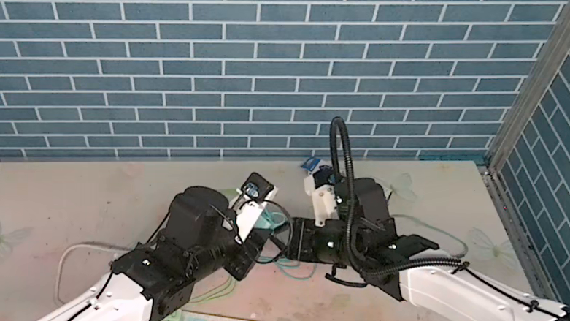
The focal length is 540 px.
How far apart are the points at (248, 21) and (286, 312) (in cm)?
54.7
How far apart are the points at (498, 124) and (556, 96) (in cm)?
14.9
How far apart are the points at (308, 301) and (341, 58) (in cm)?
48.4
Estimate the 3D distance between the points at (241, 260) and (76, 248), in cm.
43.5
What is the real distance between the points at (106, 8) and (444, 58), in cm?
67.0
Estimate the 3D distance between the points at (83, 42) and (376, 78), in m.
0.59
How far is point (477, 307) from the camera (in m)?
0.56
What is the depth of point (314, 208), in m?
0.83
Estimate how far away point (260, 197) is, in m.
0.71
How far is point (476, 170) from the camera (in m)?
1.24
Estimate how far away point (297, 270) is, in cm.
104.5
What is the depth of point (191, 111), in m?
1.18
